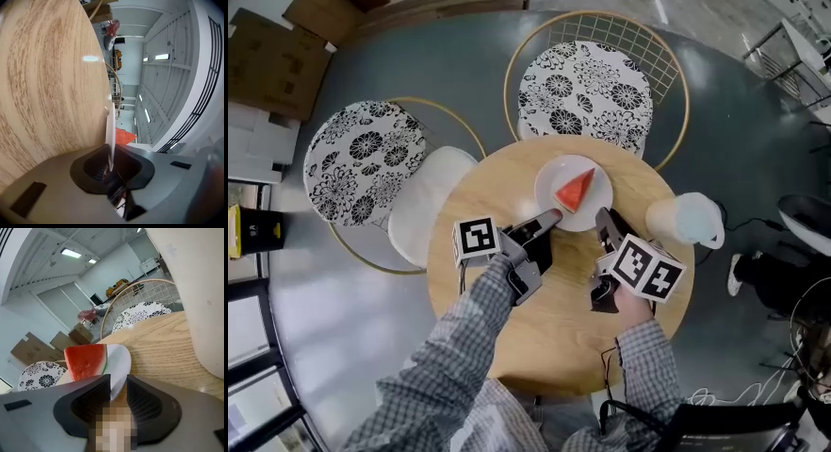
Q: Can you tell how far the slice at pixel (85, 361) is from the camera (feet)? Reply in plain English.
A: That's 0.5 ft.
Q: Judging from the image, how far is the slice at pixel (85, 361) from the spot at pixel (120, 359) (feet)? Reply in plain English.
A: I get 0.2 ft.
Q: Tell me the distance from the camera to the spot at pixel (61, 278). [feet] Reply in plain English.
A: Around 12.2 ft.
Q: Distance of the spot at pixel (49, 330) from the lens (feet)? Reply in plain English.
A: It's roughly 8.2 ft from the lens.
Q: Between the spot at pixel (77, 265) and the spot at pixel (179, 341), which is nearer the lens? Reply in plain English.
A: The spot at pixel (179, 341).
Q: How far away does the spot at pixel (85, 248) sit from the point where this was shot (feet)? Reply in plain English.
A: It's roughly 8.2 ft from the lens.
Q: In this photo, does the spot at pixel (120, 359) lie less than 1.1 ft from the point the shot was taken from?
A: Yep
